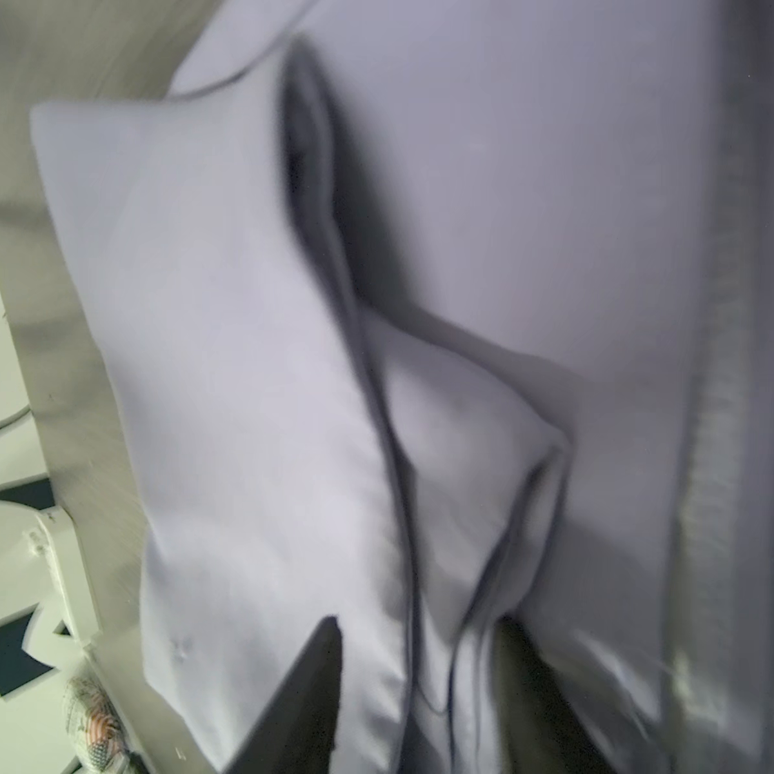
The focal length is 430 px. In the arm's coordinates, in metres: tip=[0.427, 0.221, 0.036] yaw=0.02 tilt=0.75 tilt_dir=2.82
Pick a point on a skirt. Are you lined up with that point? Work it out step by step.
Skirt: at (500, 201)
Where the gripper would land if it went straight down: (441, 627)
Gap right in the image: about 0.014 m
Gap up in the image: about 0.083 m
Image right, in the arm's axes = (cos(yaw), sin(yaw)) = (cos(0.02), sin(0.02)) = (1.000, 0.020)
Image up, in the arm's axes = (-sin(yaw), cos(yaw)) = (-0.020, 1.000)
Move = gap right * image right + gap up * image up = 0.014 * (1.000, 0.020) + 0.083 * (-0.020, 1.000) = (0.012, 0.083) m
Target = tip + move = (0.427, 0.221) + (0.012, 0.083) = (0.439, 0.304) m
Length of the move = sqrt(0.012^2 + 0.083^2) = 0.084 m
Lined up (within 0.02 m)? 0.084 >= 0.02, so no
